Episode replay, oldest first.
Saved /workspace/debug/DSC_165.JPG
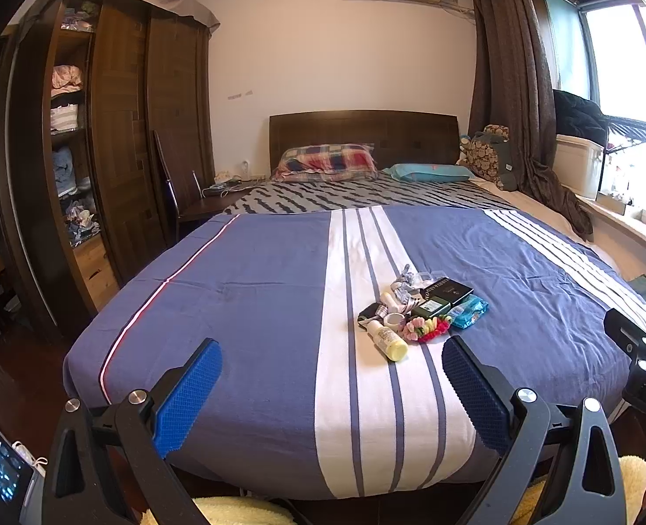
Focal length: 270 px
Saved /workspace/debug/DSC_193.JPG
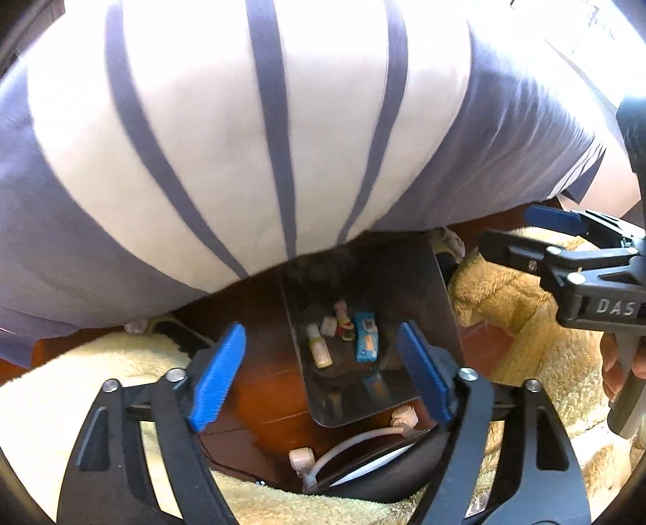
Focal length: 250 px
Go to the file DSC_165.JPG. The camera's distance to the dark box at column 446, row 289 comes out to 45.7 cm.
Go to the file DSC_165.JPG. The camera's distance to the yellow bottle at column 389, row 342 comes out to 34.4 cm.
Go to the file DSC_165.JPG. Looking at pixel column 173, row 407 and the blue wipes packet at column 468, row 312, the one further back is the blue wipes packet at column 468, row 312.
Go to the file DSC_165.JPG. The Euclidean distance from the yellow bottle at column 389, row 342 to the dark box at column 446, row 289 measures 18.8 cm.
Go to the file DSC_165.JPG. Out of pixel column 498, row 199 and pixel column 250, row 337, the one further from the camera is pixel column 498, row 199.
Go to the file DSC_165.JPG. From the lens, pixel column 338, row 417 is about 28.2 cm away.
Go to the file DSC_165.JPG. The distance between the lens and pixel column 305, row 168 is 165.0 cm.
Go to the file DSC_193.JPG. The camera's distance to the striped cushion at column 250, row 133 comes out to 8.7 cm.
